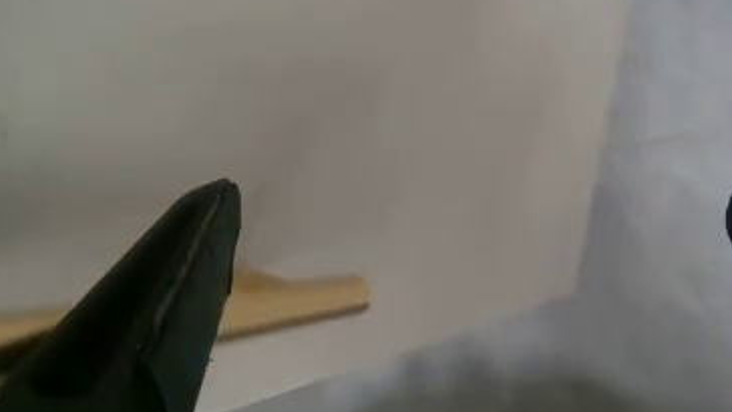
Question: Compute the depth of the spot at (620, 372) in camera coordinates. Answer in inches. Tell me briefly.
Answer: 28.0in or so.

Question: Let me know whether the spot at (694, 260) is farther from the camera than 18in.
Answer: Yes.

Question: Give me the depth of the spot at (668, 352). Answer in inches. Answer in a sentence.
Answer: I'd say 27.1in.

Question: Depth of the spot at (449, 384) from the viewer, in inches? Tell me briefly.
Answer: Roughly 32.1in.

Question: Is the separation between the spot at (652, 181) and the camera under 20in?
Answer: No.

